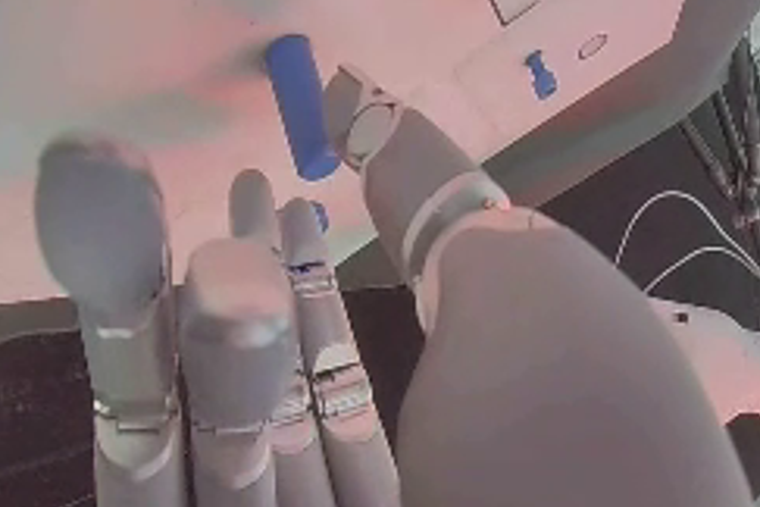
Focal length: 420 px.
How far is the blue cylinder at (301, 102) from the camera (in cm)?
12.3
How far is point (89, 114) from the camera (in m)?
0.108
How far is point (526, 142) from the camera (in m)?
0.379
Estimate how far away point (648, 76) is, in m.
0.362
